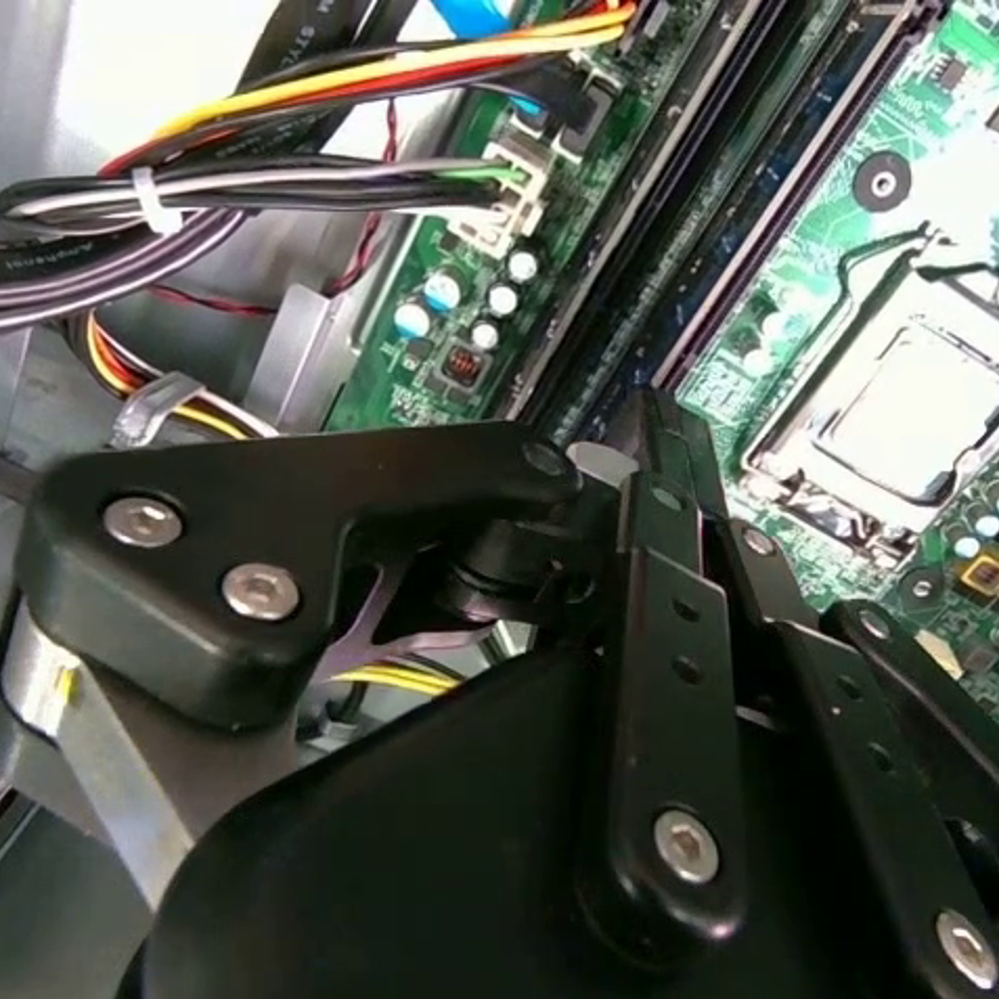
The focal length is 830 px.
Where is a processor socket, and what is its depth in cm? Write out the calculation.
Location: (937, 367)
Opposite edges: (836, 537), (986, 268)
Apparent size = sqrt((986 - 836)**2 + (537 - 268)**2) = 308 px
Physical size ~ 7.2 cm
Depth = focal length * physical size / apparent size = 830 * 7.2 / 308 = 19.4 cm
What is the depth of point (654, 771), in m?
0.067
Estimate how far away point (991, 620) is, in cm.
22.7
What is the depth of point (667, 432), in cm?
15.0
